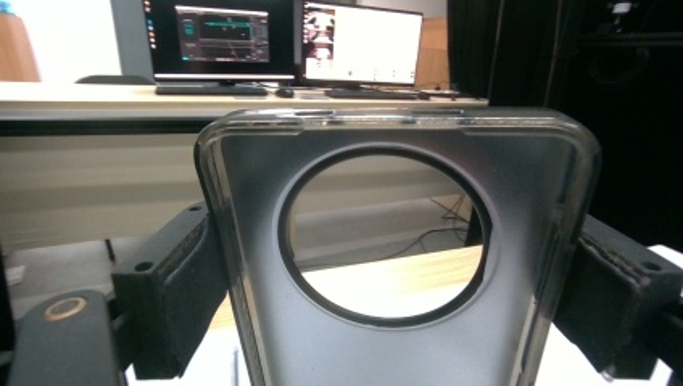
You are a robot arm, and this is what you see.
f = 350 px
> Which is the far one, the spot at pixel (453, 81) or the spot at pixel (158, 82)? Reply in plain English.
The spot at pixel (453, 81), I'd say.
> Which is the far one, the spot at pixel (62, 61) or the spot at pixel (530, 16)? Reply in plain English.
The spot at pixel (62, 61), I'd say.
> Which is the far one, the spot at pixel (163, 87) or the spot at pixel (656, 142)? Reply in plain English.
The spot at pixel (163, 87), I'd say.
> depth of the spot at pixel (643, 216)
Reply in plain English.
Somewhere near 124 centimeters.
> If you measured straight from the spot at pixel (163, 87) to the spot at pixel (453, 81) with a ruler, what would you get? Reply in plain English.
Just about 167 centimeters.
